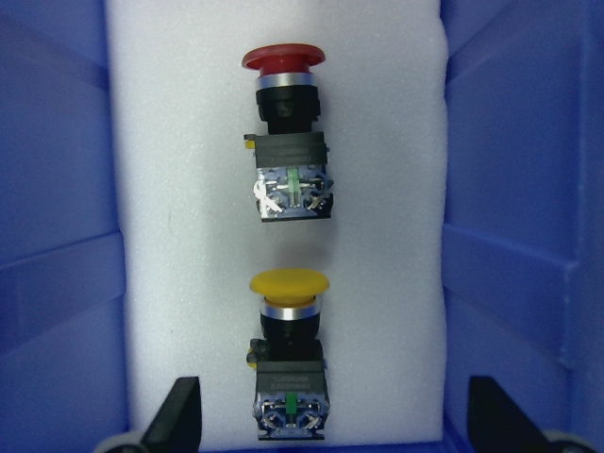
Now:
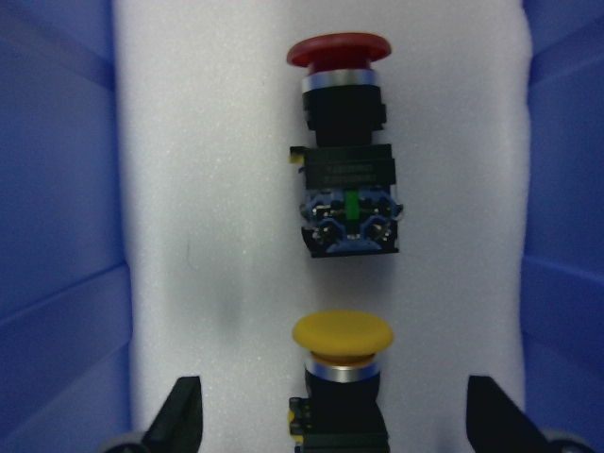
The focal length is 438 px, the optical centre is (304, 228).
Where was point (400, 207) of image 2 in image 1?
[331, 182]
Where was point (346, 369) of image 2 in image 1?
[291, 310]
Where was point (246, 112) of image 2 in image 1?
[215, 107]
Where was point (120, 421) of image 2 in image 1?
[115, 356]
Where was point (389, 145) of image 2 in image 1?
[322, 133]
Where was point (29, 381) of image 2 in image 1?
[44, 308]
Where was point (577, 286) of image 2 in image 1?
[470, 243]
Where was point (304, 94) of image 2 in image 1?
[256, 92]
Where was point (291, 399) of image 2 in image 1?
[252, 340]
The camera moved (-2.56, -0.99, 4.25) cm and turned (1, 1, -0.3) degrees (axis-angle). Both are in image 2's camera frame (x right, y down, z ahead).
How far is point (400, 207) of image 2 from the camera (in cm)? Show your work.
In image 1: (331, 182)
Lens distortion: small
Corrected for the turn = (331, 182) rotated by (-1, -1, 0.3) degrees = (324, 190)
Parallax in x = 324 - 400 = -76 px
Pixels from centre = 324 - 304 = 20 px
Depth = (focal length × move right - pixels from centre × move ahead) / parallax = (438 × (-2.56) - 20 × 4.25) / (-76) = (-1121.28 - 85) / (-76) = -1206.28 / (-76) = 15.9 cm
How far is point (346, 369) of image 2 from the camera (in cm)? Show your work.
In image 1: (291, 310)
Lens distortion: small
Corrected for the turn = (291, 310) rotated by (-1, -1, 0.3) degrees = (283, 318)
Parallax in x = 283 - 346 = -63 px
Pixels from centre = 283 - 304 = -21 px
Depth = (focal length × move right - pixels from centre × move ahead) / parallax = (438 × (-2.56) - (-21) × 4.25) / (-63) = (-1121.28 - (-89.25)) / (-63) = -1032.03 / (-63) = 16.4 cm
